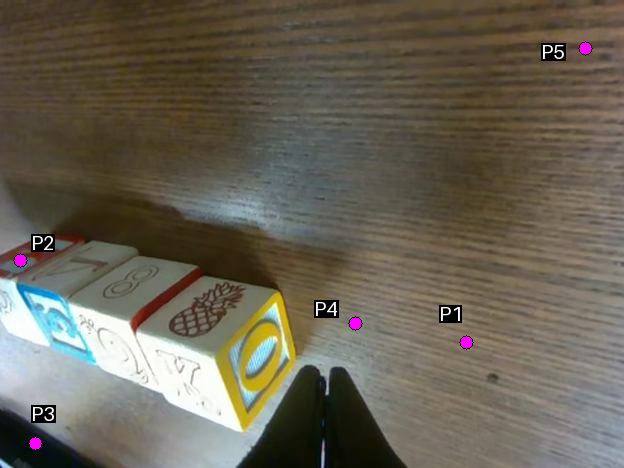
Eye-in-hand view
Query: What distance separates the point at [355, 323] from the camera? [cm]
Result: roughly 12.0 cm
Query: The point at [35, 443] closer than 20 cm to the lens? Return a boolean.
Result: false
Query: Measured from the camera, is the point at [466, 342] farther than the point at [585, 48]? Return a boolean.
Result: true
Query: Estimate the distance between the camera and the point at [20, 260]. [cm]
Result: roughly 16.2 cm
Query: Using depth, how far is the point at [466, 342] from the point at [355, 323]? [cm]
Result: roughly 3.0 cm
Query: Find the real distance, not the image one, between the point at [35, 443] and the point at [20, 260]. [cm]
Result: roughly 30.8 cm
